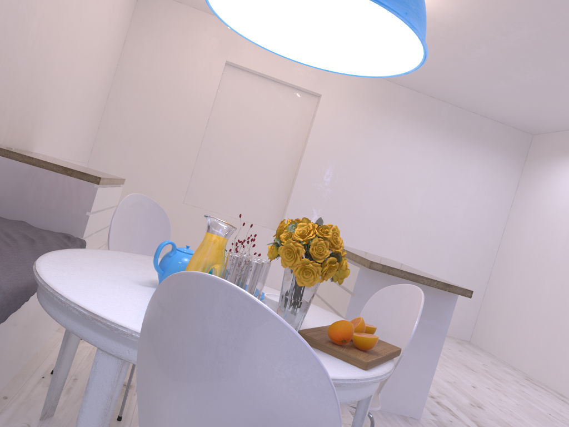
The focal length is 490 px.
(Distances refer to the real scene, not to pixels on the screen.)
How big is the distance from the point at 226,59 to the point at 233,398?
5608 millimetres

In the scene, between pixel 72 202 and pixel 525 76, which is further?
pixel 525 76

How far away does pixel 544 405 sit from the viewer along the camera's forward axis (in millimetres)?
4341

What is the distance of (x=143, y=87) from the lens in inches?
225

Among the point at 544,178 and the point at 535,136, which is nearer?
the point at 544,178

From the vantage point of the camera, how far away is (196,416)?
0.74m

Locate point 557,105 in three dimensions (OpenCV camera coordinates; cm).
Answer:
(298, -117, 538)

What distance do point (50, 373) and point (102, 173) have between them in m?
1.80

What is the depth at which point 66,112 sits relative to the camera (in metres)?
4.25

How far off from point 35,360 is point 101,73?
359 centimetres

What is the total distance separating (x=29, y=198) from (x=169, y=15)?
3678 mm

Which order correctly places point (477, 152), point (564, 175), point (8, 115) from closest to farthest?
point (8, 115) → point (564, 175) → point (477, 152)

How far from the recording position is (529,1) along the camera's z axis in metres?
3.56

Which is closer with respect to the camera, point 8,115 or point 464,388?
point 8,115

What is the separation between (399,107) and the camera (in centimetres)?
630

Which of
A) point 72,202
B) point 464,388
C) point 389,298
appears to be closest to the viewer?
point 389,298

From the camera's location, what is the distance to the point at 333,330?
53.6 inches

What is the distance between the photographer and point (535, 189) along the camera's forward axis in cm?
630

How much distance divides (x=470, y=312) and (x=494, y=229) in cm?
117

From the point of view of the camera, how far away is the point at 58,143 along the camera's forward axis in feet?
14.1

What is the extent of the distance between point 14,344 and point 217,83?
4498 millimetres

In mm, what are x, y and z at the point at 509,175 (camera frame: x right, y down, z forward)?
(3027, -513, 6636)

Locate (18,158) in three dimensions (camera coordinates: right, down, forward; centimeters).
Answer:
(-149, -31, 276)
